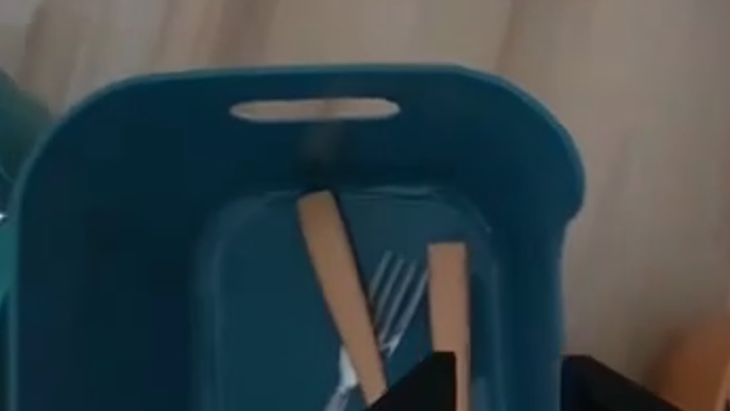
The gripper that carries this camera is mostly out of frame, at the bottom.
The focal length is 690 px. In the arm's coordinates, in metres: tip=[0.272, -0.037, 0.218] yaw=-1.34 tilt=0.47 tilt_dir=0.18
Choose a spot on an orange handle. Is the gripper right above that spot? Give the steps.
Orange handle: pixel (450, 331)
Where the gripper would land: (469, 370)
Offset right in the picture: about -0.009 m
Offset up in the picture: about 0.019 m
Picture right, in the arm's axes = (cos(yaw), sin(yaw)) = (cos(-1.34), sin(-1.34)) = (0.229, -0.973)
Picture up, in the arm's axes = (-sin(yaw), cos(yaw)) = (0.973, 0.229)
Move = offset right * picture right + offset up * picture up = -0.009 * (0.229, -0.973) + 0.019 * (0.973, 0.229) = (0.016, 0.013) m
Goal = tip + move = (0.272, -0.037) + (0.016, 0.013) = (0.288, -0.024) m
Distance to move = sqrt(0.016^2 + 0.013^2) = 0.021 m
Lined up (within 0.02 m)? 0.021 >= 0.02, so no
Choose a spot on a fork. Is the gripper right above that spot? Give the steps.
Fork: pixel (395, 289)
Where the gripper would land: (469, 370)
Offset right in the picture: about -0.036 m
Offset up in the picture: about 0.039 m
Picture right, in the arm's axes = (cos(yaw), sin(yaw)) = (cos(-1.34), sin(-1.34)) = (0.229, -0.973)
Picture up, in the arm's axes = (-sin(yaw), cos(yaw)) = (0.973, 0.229)
Move = offset right * picture right + offset up * picture up = -0.036 * (0.229, -0.973) + 0.039 * (0.973, 0.229) = (0.030, 0.044) m
Goal = tip + move = (0.272, -0.037) + (0.030, 0.044) = (0.302, 0.007) m
Distance to move = sqrt(0.030^2 + 0.044^2) = 0.053 m
Lined up (within 0.02 m)? 0.053 >= 0.02, so no
